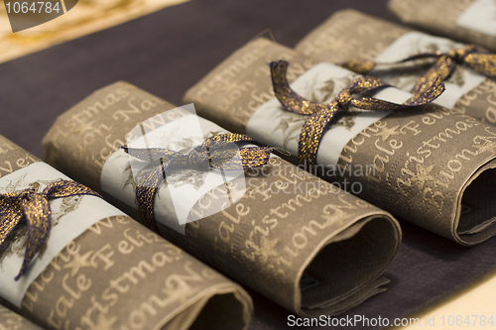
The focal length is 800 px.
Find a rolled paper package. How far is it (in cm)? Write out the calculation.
Pixel: (251, 215)
Endpoints: (61, 117), (388, 280)
Span in the image = √((388 − 61)² + (280 − 117)²) = 365 px
Actual span ≈ 14.5 cm
Distance from the camera = focal length × actual span / span in the image = 800 × 14.5 / 365 = 31.8 cm
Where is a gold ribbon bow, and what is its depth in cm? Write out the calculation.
Pixel: (337, 106)
Endpoints: (288, 110), (442, 90)
Span in the image = √((442 − 288)² + (110 − 90)²) = 155 px
Actual span ≈ 6.9 cm
Distance from the camera = focal length × actual span / span in the image = 800 × 6.9 / 155 = 35.6 cm
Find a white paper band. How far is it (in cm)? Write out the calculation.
Pixel: (177, 181)
Endpoints: (101, 177), (243, 170)
Span in the image = √((243 − 101)² + (177 − 170)²) = 142 px
Actual span ≈ 6.0 cm
Distance from the camera = focal length × actual span / span in the image = 800 × 6.0 / 142 = 33.8 cm
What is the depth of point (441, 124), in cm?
34.2
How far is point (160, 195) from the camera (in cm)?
32.2
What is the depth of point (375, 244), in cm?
31.8
